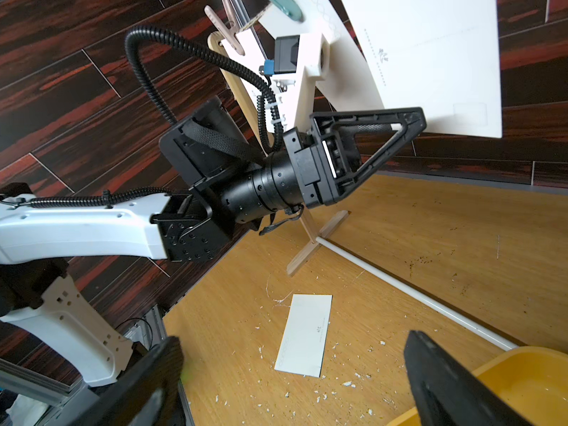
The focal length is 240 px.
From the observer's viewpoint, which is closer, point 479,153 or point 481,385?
point 481,385

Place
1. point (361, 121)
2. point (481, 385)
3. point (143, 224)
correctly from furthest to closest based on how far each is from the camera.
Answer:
point (143, 224)
point (361, 121)
point (481, 385)

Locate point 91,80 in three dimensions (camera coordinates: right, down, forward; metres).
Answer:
(-0.479, -0.307, 0.602)

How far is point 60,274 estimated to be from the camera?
0.327m

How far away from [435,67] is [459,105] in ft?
0.104

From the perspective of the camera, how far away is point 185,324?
65.3 cm

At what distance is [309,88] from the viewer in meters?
0.254

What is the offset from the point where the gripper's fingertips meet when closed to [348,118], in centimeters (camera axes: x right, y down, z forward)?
(4.9, -12.2, 9.6)

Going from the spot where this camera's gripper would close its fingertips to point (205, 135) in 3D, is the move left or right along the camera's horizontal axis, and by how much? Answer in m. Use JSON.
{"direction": "left", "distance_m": 0.070}

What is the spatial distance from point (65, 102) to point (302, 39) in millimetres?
650

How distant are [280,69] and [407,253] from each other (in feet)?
1.339

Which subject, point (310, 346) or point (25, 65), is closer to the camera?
point (310, 346)

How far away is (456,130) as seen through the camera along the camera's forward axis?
0.182 meters

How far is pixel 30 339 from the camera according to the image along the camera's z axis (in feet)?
2.116

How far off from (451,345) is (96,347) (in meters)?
0.525

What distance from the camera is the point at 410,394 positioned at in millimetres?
327

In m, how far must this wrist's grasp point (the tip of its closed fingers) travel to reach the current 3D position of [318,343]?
0.390

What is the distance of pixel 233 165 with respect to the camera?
0.750 ft

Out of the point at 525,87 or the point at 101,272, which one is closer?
the point at 525,87

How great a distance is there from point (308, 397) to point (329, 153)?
374 millimetres

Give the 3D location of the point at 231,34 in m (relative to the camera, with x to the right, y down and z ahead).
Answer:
(-0.072, -0.230, 0.330)

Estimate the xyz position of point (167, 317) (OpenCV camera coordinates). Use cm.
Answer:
(-34.1, 28.7, 71.0)

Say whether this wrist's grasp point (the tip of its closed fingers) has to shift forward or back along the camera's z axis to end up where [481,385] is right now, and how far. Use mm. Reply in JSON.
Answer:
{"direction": "back", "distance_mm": 34}

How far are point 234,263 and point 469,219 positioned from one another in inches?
23.74

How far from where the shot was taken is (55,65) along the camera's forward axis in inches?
22.18

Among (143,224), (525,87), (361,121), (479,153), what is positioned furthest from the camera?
(479,153)

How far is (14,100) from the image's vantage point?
0.539 metres
